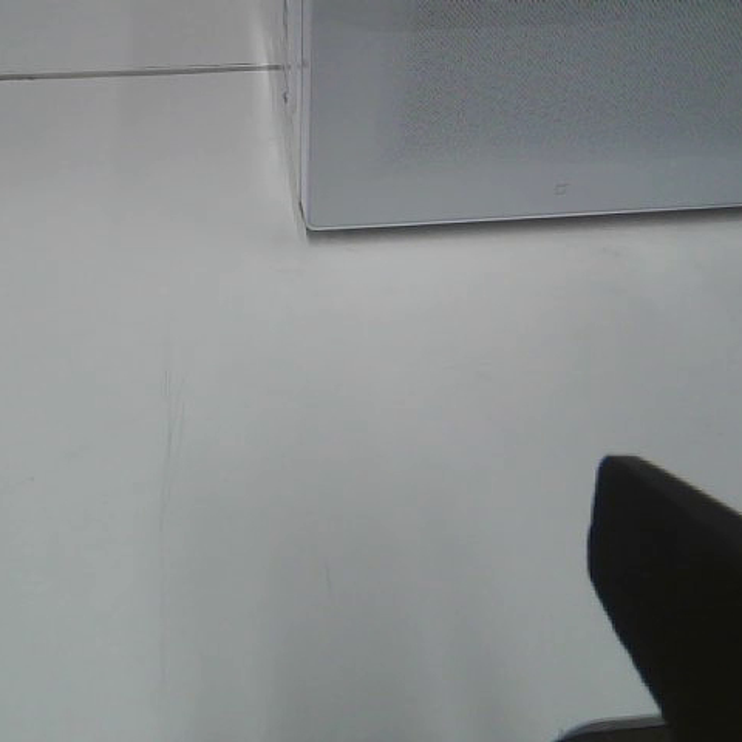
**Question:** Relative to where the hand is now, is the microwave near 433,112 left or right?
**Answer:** right

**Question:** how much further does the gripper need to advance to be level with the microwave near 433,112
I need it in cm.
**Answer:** 39.7

